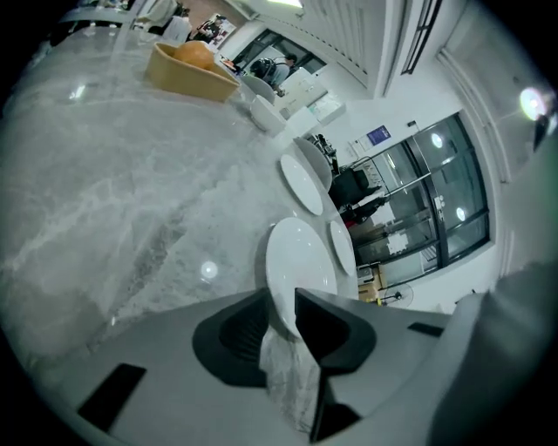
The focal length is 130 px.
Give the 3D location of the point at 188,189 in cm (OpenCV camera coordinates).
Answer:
(-7.0, -2.8, 8.9)

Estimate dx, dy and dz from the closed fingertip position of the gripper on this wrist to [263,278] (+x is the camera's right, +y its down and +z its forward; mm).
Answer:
(-21, -6, 2)

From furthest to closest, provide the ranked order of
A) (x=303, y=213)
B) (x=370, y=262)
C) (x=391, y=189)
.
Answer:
(x=370, y=262) → (x=391, y=189) → (x=303, y=213)

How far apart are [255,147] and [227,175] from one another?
0.112 metres

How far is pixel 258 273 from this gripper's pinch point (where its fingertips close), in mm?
28

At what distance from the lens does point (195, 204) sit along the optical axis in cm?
9.0

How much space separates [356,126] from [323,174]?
276.0 cm

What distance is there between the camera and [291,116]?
7.168 ft

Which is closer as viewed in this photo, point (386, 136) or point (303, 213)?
point (303, 213)

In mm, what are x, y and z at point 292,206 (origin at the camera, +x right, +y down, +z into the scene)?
(22, -29, 211)

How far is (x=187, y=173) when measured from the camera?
0.303 feet

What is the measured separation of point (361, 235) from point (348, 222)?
776 millimetres

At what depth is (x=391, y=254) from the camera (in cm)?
271.5

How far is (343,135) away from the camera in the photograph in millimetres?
2283

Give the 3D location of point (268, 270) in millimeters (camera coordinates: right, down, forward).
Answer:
(-8, 39, 108)

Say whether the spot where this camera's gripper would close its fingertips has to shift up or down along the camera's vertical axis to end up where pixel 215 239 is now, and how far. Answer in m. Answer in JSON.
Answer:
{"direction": "up", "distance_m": 0.043}

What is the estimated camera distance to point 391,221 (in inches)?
99.40

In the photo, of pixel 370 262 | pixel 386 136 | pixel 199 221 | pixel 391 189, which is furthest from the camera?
pixel 370 262

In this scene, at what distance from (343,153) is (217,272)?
3130mm

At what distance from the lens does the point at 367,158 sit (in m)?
2.229

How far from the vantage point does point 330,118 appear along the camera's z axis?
83.39 inches

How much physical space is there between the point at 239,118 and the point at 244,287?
28.1 cm

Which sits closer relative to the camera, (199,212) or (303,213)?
(199,212)

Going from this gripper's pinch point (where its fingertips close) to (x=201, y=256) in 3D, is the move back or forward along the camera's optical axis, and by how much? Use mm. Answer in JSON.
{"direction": "back", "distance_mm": 30}

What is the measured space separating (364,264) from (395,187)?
198.6 centimetres

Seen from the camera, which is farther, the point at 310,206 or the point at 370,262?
the point at 370,262

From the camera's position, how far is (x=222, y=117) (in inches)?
6.54
